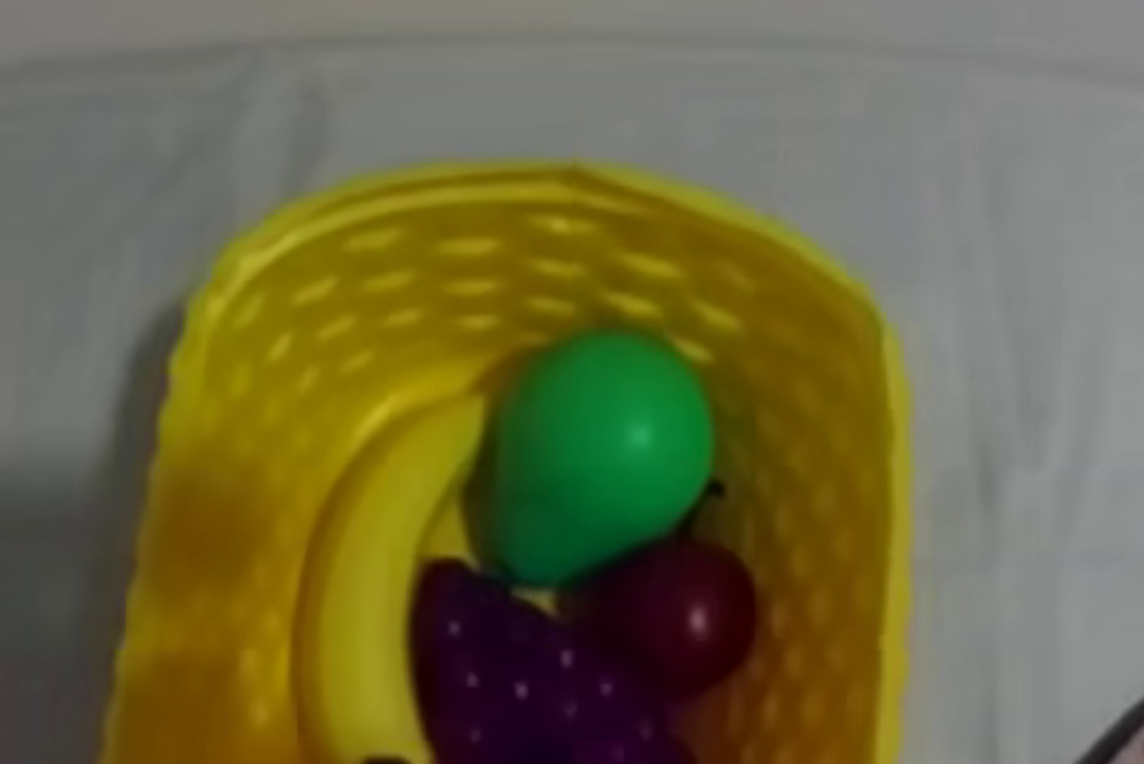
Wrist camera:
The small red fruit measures 5 centimetres across.
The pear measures 8 centimetres across.
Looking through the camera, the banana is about 33 centimetres away.
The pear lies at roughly 31 centimetres from the camera.
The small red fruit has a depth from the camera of 31 centimetres.
